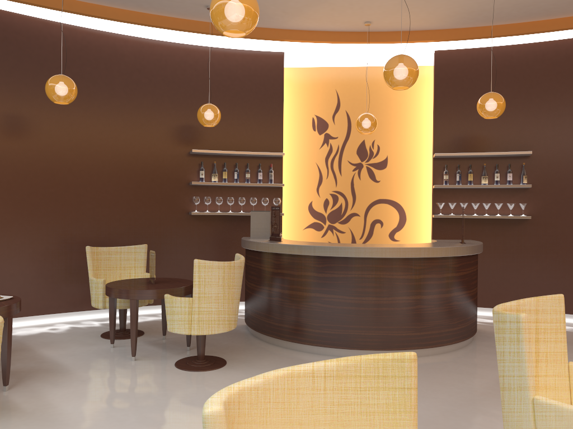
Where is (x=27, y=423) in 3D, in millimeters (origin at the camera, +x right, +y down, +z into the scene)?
(-1725, 1394, 3301)

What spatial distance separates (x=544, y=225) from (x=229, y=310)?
186 inches

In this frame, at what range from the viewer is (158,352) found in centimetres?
498

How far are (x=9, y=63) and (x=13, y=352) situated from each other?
3.41m

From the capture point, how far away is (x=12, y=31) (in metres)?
5.97

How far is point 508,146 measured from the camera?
6.93 metres

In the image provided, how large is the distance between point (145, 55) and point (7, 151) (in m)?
2.19

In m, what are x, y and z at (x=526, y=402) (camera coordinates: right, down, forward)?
(1.01, 0.79, 2.09)

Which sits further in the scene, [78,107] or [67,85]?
[78,107]

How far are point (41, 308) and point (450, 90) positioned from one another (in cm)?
625

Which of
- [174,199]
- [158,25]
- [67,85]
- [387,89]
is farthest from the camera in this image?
[387,89]

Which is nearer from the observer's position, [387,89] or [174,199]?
[174,199]

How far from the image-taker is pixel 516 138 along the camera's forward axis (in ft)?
22.6

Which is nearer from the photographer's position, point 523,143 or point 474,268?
point 474,268

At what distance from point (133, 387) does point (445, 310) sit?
10.0 feet

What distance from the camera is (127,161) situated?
6731 mm

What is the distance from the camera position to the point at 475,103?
23.2 feet

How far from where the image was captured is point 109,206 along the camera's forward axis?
6631 mm

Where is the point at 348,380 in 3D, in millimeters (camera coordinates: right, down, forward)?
(185, 493, 1470)

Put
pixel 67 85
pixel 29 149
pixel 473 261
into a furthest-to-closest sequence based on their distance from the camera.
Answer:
pixel 29 149 → pixel 473 261 → pixel 67 85

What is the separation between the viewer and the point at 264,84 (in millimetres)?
7320

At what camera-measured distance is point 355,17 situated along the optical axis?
6.53m

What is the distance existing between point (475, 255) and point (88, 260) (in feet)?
14.2
